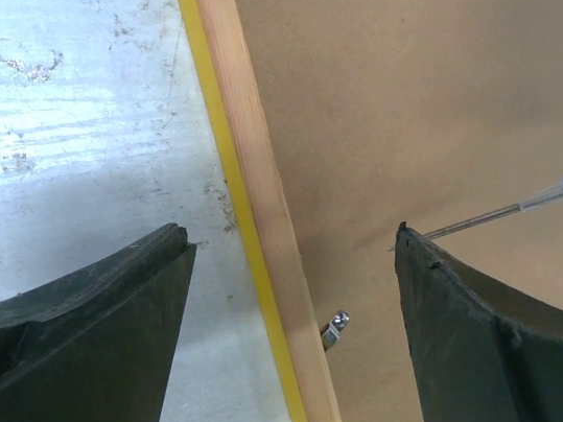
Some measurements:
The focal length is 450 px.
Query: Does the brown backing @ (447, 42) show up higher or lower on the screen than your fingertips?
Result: higher
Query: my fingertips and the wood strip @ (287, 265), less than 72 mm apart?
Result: yes
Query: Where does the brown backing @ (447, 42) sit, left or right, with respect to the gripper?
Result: right
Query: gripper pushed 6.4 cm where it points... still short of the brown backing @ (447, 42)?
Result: yes
